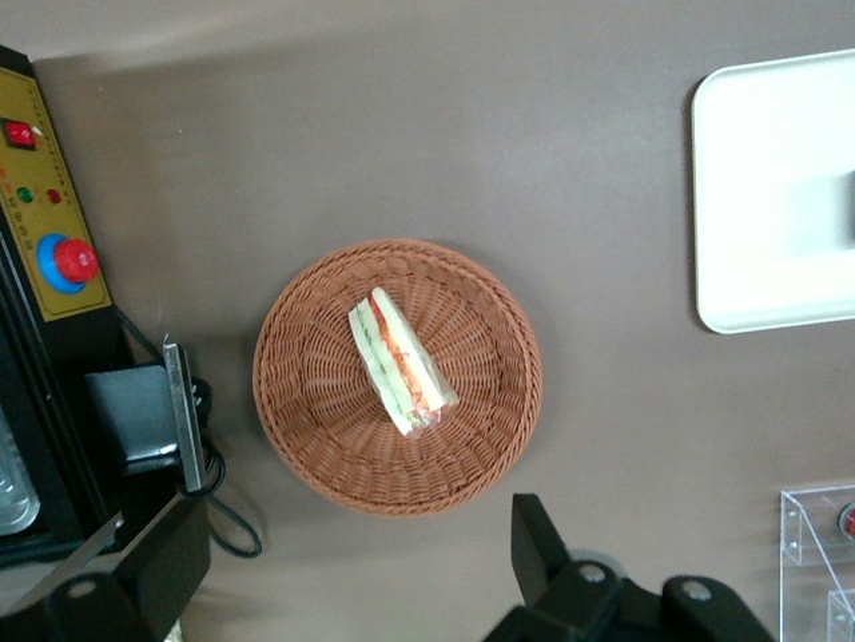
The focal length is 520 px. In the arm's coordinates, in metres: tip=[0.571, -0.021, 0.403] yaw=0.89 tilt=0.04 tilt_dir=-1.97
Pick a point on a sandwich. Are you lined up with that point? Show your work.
Sandwich: pixel (417, 395)
Going straight down, the gripper lands at: (431, 312)
Error right in the picture ≈ -0.009 m
Error up in the picture ≈ -0.057 m
Picture right, in the arm's axes = (cos(yaw), sin(yaw)) = (cos(0.89), sin(0.89)) = (0.629, 0.777)
Picture up, in the arm's axes = (-sin(yaw), cos(yaw)) = (-0.777, 0.629)
Move = error right · picture right + error up · picture up = -0.009 · (0.629, 0.777) + (-0.057) · (-0.777, 0.629) = (0.039, -0.043) m
Goal = tip + move = (0.571, -0.021) + (0.039, -0.043) = (0.610, -0.064) m
Length of the move = √(0.039² + (-0.043)²) = 0.058 m
Lined up (within 0.02 m)? 0.058 ≥ 0.02, so no
